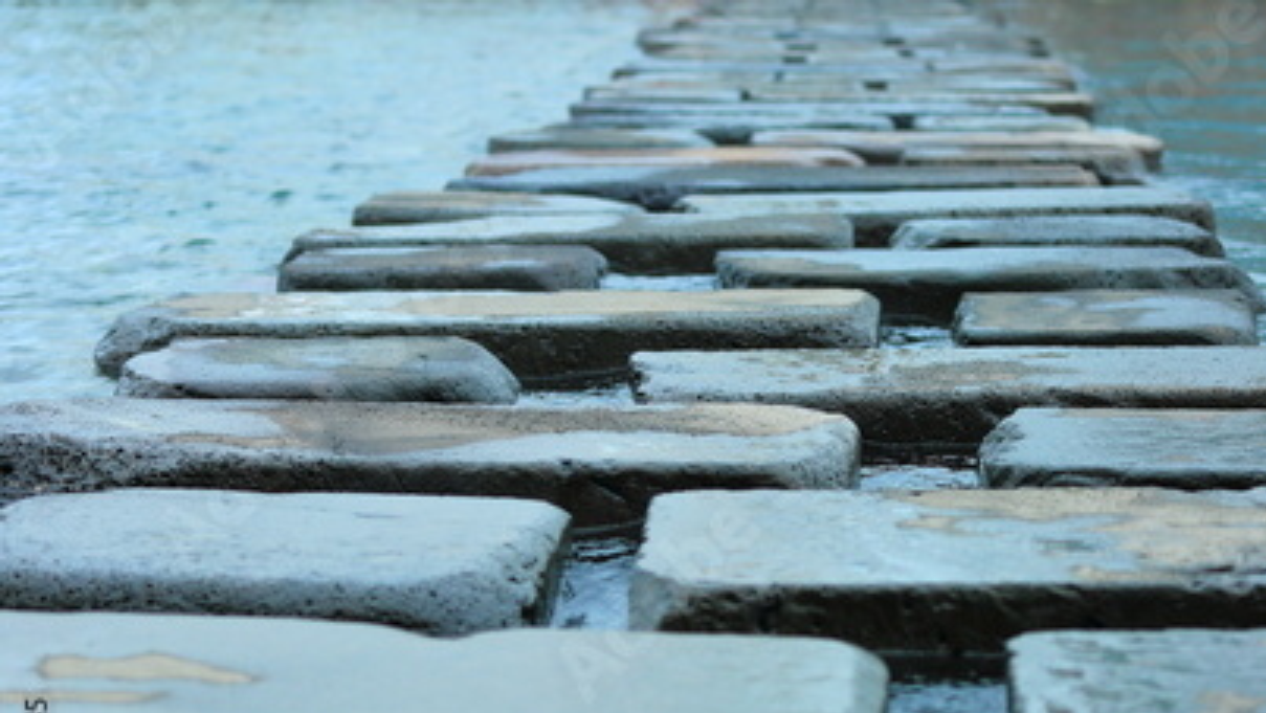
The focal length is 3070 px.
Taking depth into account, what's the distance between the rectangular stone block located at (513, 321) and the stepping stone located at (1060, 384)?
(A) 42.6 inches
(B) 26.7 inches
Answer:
B
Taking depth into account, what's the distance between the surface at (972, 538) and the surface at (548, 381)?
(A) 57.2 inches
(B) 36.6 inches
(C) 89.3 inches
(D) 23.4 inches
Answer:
B
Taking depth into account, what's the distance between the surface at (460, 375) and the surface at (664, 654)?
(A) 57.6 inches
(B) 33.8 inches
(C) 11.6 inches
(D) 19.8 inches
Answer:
B
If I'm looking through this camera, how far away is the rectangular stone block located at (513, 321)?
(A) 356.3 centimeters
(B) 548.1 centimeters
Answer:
A
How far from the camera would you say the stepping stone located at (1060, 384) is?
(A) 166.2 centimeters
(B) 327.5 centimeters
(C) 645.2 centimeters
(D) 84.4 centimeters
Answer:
B
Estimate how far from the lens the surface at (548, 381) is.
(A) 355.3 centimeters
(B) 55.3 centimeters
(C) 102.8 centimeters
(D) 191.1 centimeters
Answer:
A
